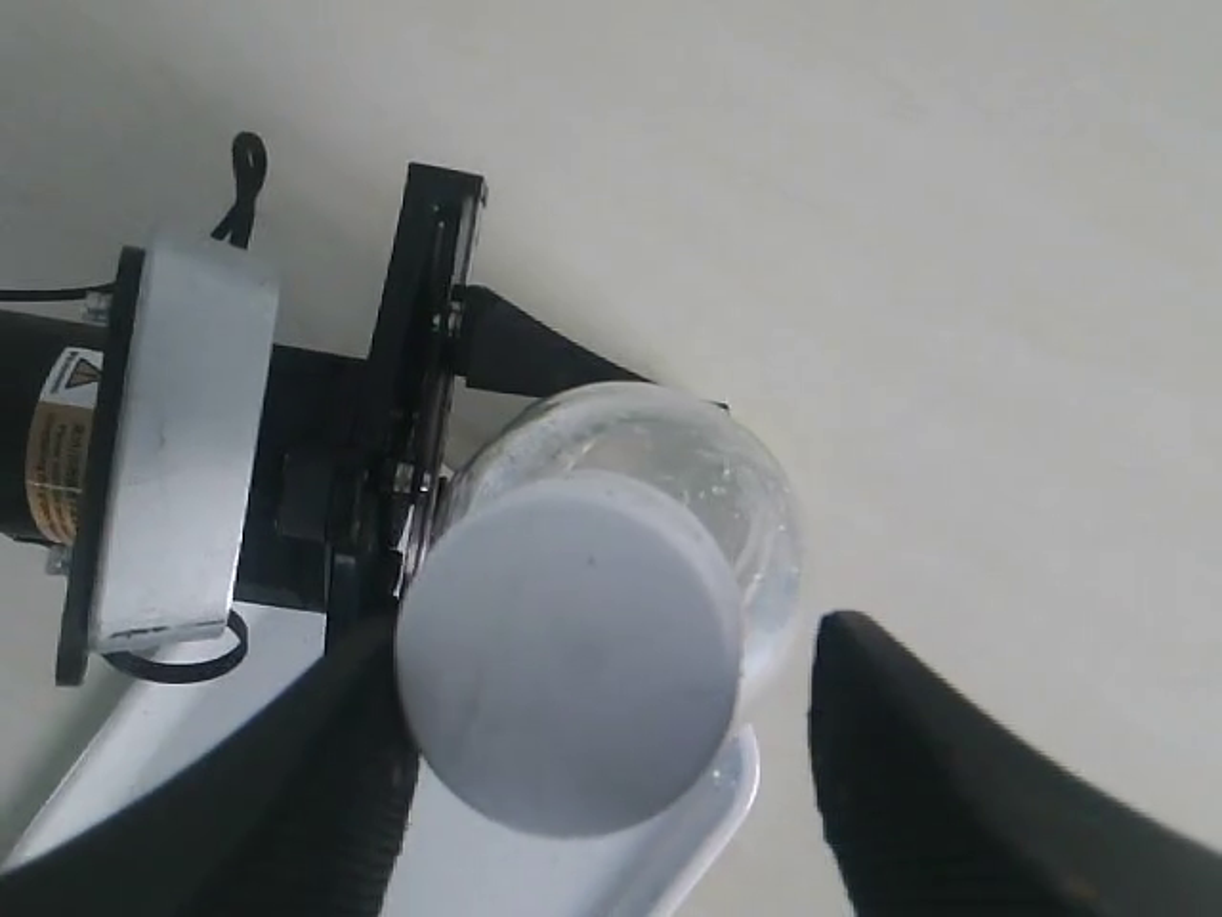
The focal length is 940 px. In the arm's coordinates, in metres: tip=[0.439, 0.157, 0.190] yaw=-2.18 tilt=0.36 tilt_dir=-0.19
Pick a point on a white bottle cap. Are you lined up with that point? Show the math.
White bottle cap: at (575, 660)
Going straight down, the gripper lands at: (621, 685)
Gap right in the picture: about -0.003 m
Gap up in the picture: about 0.008 m
Picture right, in the arm's axes = (cos(yaw), sin(yaw)) = (cos(-2.18), sin(-2.18)) = (-0.572, -0.820)
Picture up, in the arm's axes = (-sin(yaw), cos(yaw)) = (0.820, -0.572)
Move = gap right * picture right + gap up * picture up = -0.003 * (-0.572, -0.820) + 0.008 * (0.820, -0.572) = (0.008, -0.002) m
Target = tip + move = (0.439, 0.157) + (0.008, -0.002) = (0.447, 0.155) m
Length of the move = sqrt(0.008^2 + (-0.002)^2) = 0.008 m
Lined up (within 0.02 m)? 0.008 < 0.02, so yes
